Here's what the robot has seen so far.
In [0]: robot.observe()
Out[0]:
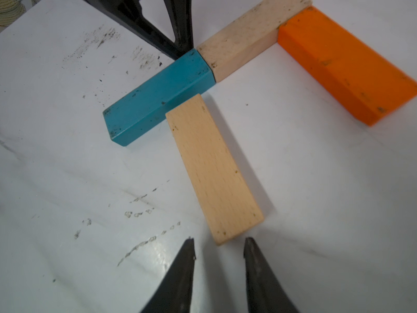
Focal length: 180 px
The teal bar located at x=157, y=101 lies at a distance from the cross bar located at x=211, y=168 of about 65 mm.
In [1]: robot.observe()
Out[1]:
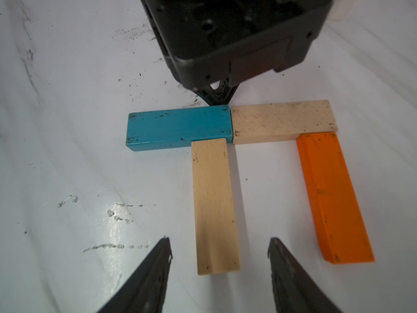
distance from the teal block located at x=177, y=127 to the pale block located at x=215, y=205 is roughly 68 mm
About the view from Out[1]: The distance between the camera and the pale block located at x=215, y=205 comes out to 129 mm.
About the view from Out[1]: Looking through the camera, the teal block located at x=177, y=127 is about 149 mm away.
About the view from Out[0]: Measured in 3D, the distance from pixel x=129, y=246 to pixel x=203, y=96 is 112 mm.
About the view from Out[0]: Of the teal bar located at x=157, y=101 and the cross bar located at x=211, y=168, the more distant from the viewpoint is the teal bar.
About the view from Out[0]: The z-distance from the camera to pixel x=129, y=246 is 120 mm.
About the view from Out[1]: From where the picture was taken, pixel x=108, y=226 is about 142 mm away.
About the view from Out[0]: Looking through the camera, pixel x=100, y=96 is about 169 mm away.
